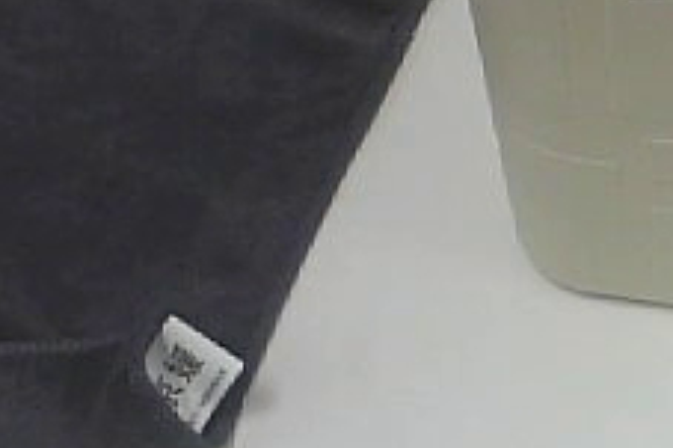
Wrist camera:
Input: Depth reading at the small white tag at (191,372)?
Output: 432 mm
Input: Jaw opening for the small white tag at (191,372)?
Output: 25 mm
